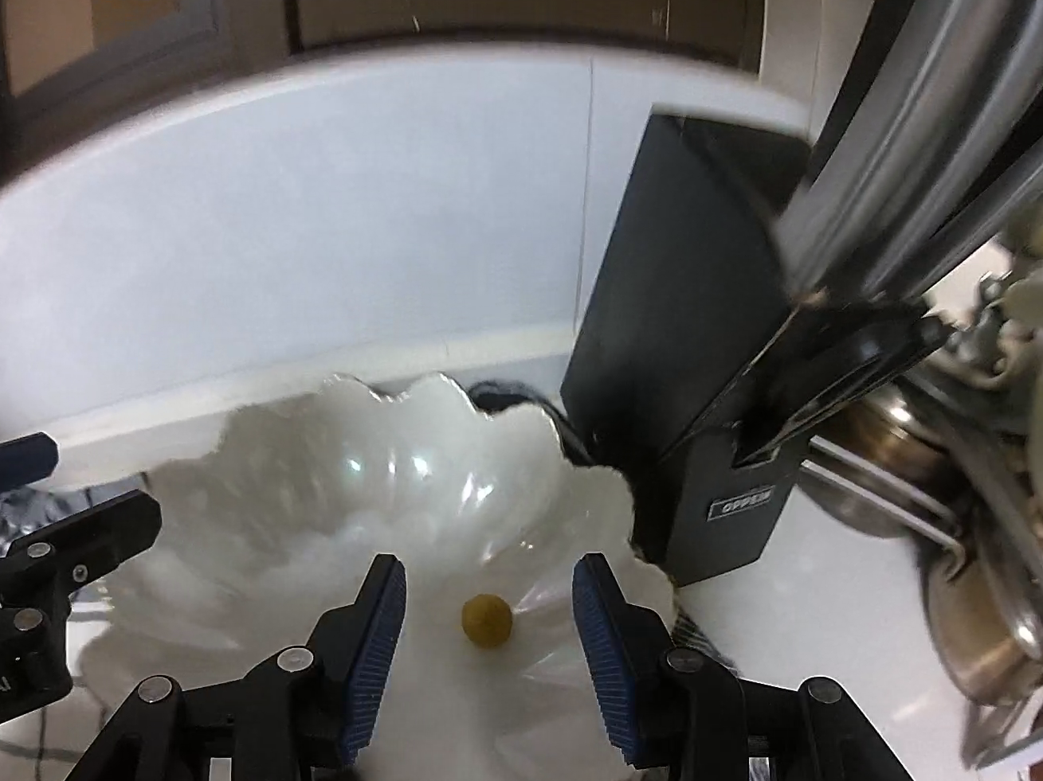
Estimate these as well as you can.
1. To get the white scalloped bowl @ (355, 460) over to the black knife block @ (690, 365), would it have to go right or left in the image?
Right.
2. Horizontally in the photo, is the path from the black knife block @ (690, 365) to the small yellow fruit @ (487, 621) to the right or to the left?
Left.
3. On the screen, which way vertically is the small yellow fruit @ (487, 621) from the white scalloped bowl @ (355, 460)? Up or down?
Down.
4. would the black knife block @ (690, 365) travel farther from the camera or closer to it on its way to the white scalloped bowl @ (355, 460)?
Farther.
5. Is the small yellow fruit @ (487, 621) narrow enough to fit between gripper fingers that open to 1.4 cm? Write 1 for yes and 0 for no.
0
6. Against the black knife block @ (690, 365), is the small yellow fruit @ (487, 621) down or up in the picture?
Down.
